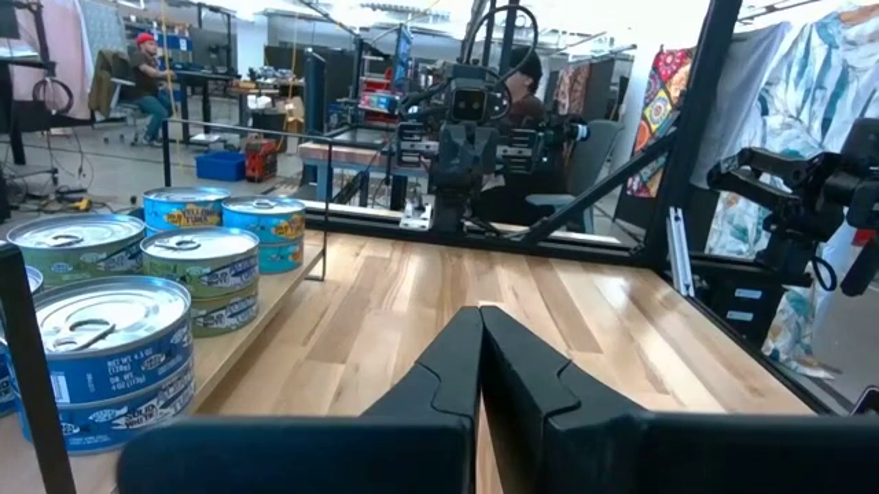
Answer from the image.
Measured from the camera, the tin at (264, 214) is 17.8 in away.
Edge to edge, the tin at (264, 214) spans 3.2 in.
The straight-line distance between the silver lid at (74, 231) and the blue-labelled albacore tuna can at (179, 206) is 4.1 in.
